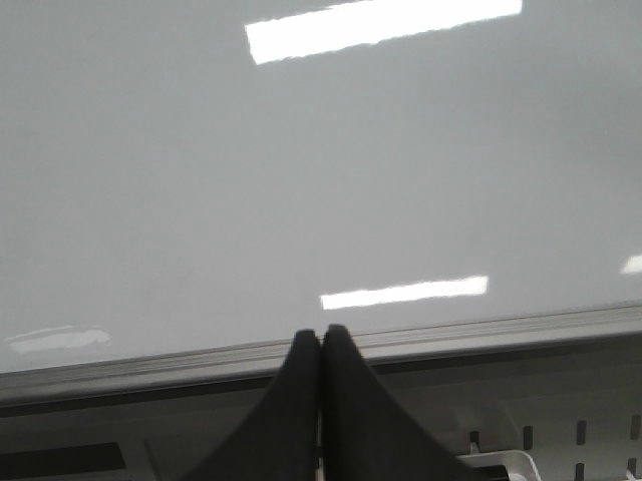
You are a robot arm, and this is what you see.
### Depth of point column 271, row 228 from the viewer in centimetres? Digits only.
32.8

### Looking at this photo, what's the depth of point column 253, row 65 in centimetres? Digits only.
34.8

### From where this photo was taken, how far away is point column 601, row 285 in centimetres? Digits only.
30.2

